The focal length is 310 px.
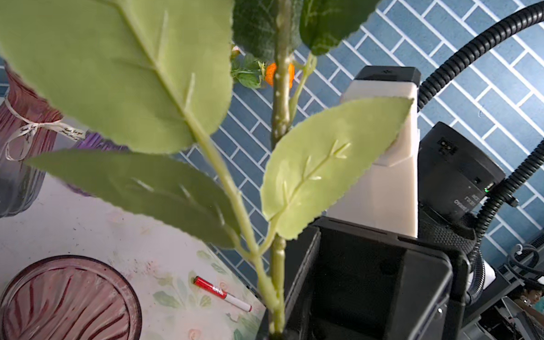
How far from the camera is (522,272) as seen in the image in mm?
627

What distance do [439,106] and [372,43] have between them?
7.56 inches

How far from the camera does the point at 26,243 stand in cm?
46.8

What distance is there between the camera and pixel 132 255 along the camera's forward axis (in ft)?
1.920

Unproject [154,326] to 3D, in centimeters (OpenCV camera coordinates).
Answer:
(-19.5, 24.2, 51.3)

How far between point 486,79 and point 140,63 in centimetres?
74.6

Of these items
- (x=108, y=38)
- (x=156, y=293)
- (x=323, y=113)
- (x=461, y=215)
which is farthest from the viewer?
(x=156, y=293)

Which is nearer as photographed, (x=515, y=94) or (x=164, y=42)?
(x=164, y=42)

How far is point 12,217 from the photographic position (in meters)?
0.480

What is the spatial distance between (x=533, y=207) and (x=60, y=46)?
83.9 centimetres

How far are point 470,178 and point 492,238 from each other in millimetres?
619

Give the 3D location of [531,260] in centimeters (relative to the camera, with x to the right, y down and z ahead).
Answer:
(53.3, 17.2, 62.4)

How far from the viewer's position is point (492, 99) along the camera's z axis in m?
0.627

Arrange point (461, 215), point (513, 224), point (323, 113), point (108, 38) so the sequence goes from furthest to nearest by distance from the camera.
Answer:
point (513, 224) > point (461, 215) > point (323, 113) > point (108, 38)

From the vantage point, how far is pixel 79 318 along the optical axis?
0.261 metres

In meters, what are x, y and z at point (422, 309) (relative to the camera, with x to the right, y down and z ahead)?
(0.061, 0.053, 0.125)

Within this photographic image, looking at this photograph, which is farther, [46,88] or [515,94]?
[515,94]

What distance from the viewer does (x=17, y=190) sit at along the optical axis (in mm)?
444

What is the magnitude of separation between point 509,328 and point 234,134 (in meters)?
0.734

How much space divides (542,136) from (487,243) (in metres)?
0.233

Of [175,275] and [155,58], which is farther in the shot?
[175,275]

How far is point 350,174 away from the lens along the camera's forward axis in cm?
8.8

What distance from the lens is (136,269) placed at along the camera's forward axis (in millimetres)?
569
